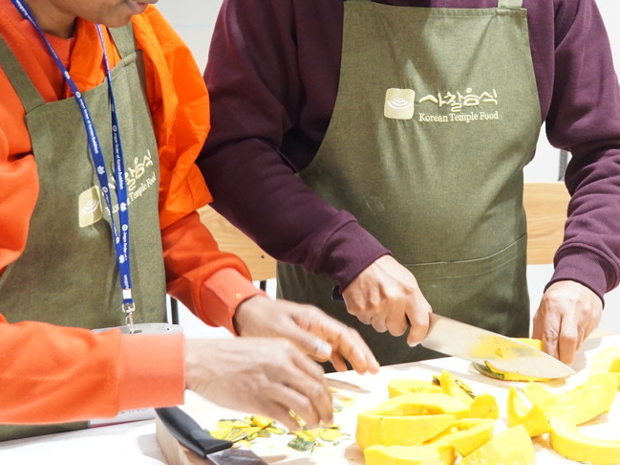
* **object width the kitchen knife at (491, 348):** 4 cm
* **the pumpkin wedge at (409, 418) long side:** 12 cm
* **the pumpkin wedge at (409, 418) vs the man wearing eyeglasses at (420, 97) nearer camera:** the pumpkin wedge
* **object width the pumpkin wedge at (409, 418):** 5 cm
